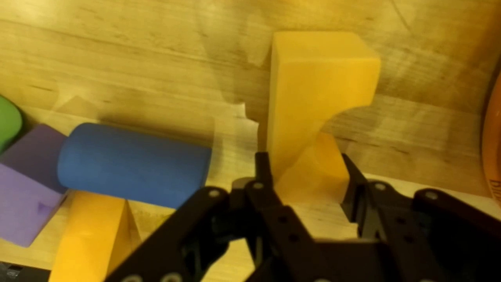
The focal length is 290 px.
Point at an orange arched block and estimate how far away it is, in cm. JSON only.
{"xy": [326, 65], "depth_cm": 10.8}
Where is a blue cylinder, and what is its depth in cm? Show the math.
Pixel: (119, 163)
Endpoints: (61, 151), (205, 179)
Apparent size = √((205 − 61)² + (179 − 151)²) = 147 px
Physical size ≈ 7.4 cm
Distance = focal length × physical size / apparent size = 290 × 7.4 / 147 = 14.6 cm
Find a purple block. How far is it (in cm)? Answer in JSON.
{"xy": [32, 190], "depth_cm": 16.0}
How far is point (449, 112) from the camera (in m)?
0.154
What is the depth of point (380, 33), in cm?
13.5
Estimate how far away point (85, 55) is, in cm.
15.2
